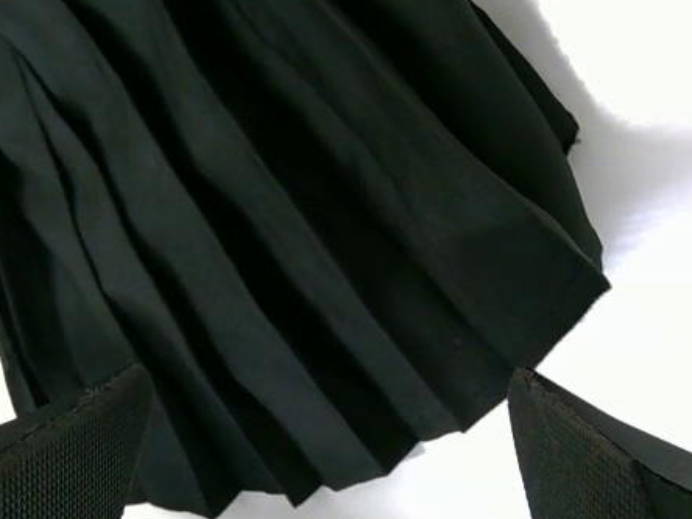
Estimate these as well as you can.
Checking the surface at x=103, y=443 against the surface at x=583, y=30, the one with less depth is the surface at x=103, y=443.
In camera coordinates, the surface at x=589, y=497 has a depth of 9.4 cm.
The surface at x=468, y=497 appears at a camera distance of 26.5 cm.
